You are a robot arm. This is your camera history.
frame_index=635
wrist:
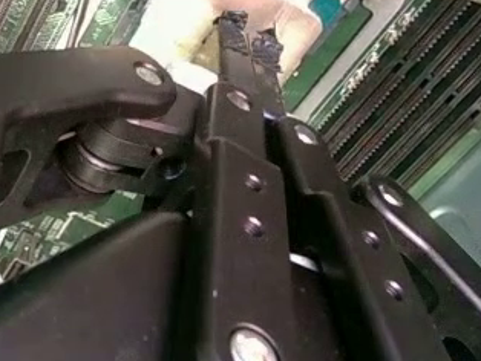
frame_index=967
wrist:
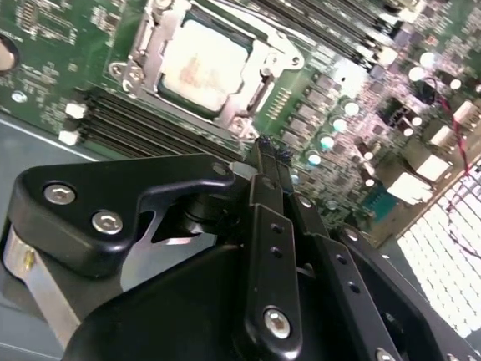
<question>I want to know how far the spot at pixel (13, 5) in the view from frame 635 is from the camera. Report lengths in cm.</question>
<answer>15.5 centimeters.</answer>
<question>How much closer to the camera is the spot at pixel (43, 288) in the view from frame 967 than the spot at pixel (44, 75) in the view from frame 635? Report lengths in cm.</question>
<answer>2.3 centimeters.</answer>
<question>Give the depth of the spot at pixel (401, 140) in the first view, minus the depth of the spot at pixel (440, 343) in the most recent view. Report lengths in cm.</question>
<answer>11.3 centimeters.</answer>
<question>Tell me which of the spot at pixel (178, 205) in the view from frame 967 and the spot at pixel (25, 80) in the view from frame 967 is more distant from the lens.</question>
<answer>The spot at pixel (25, 80) in the view from frame 967.</answer>
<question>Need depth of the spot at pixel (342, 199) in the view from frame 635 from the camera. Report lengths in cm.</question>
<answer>10.7 centimeters.</answer>
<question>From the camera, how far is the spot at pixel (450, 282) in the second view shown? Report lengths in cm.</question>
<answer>17.6 centimeters.</answer>
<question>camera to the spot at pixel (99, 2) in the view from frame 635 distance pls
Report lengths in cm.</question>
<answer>15.7 centimeters.</answer>
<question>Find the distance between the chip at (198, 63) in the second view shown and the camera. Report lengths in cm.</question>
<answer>19.3 centimeters.</answer>
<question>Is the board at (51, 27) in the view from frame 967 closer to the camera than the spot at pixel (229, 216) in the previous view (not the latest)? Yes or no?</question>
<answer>No.</answer>
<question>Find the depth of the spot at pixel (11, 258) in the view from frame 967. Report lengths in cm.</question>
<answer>7.5 centimeters.</answer>
